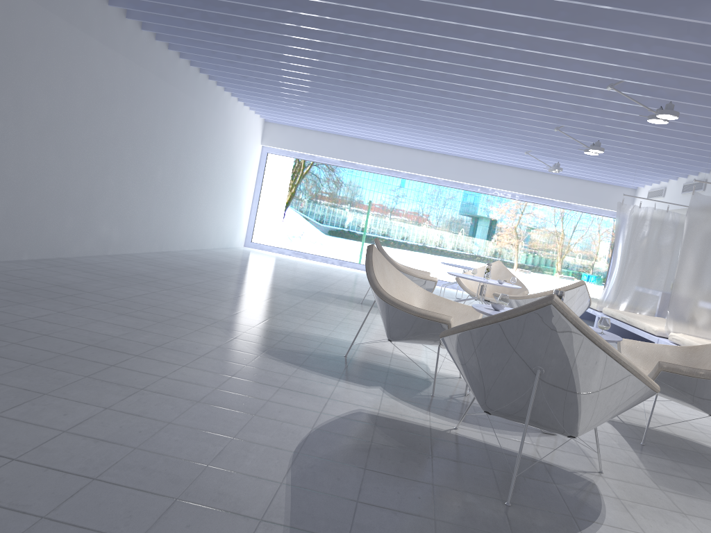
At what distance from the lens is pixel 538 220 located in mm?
13102

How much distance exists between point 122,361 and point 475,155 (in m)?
9.07

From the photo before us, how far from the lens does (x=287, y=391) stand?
3001mm

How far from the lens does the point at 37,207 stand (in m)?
5.43

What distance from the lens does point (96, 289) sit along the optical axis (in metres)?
4.66

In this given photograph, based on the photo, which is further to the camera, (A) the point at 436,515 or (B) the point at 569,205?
(B) the point at 569,205

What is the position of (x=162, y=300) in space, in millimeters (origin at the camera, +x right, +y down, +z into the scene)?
(-1494, 260, 4756)

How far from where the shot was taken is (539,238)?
43.0ft

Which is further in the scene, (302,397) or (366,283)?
(366,283)

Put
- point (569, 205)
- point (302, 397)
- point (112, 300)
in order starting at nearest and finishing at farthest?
point (302, 397) < point (112, 300) < point (569, 205)

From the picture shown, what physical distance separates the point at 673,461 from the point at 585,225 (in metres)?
10.6

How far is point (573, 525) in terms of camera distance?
6.90 ft

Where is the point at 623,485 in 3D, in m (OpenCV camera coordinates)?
(1.13, 0.92, 2.60)

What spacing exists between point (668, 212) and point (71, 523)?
8679 millimetres

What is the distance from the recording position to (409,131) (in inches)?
385

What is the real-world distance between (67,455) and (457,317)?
2698 millimetres

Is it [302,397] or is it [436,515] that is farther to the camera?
[302,397]

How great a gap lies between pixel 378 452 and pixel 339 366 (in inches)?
52.6

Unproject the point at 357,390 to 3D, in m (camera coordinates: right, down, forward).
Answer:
(0.01, 0.66, 3.27)

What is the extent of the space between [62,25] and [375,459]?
4.79m

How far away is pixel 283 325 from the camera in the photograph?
4681mm

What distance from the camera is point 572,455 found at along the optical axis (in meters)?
2.87

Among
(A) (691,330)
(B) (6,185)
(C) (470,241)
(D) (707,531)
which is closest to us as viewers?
(D) (707,531)
